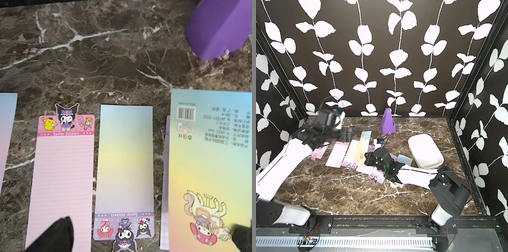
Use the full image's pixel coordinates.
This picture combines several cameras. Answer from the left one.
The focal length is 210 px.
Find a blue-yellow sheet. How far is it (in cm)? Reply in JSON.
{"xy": [125, 160], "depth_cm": 36.3}
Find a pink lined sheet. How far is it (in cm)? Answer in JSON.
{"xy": [62, 187], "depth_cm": 33.9}
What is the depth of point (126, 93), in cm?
40.0
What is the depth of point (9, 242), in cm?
30.9
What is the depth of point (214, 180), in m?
0.222
